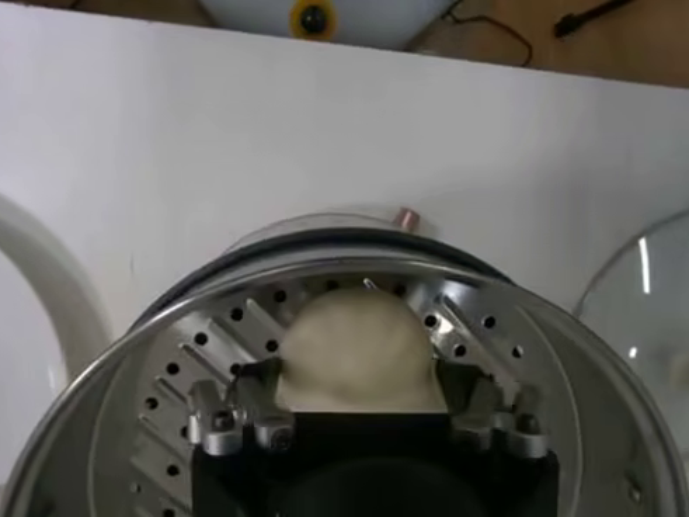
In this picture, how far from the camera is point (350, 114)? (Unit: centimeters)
Around 36.6 cm
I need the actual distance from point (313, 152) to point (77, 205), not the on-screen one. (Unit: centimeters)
Around 19.0 cm
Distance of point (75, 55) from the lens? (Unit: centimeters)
Around 33.6 cm
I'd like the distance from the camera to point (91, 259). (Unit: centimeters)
Around 36.4 cm
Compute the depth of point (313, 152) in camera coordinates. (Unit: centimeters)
Around 36.7 cm
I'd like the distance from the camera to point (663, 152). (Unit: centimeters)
Around 39.8 cm
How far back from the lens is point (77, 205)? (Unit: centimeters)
Around 35.5 cm
